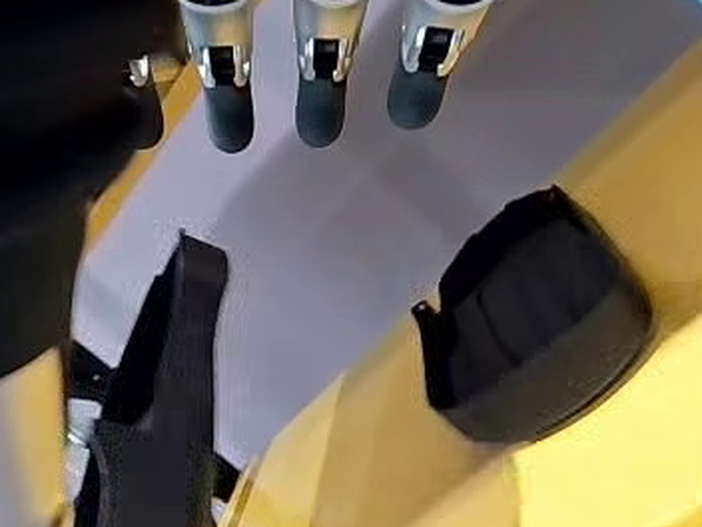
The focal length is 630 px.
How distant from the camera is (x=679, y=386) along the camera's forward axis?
0.615 ft

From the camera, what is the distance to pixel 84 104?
5.4cm

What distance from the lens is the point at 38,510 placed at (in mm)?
84

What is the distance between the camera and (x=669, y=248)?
0.237 meters

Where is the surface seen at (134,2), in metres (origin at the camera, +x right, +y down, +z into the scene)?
(-0.019, -0.023, 0.052)

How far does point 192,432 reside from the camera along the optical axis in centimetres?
16.8

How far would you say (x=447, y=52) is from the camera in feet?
0.547

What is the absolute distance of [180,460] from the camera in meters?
0.163

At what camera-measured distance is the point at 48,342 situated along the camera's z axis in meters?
0.068

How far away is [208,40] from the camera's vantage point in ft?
0.517
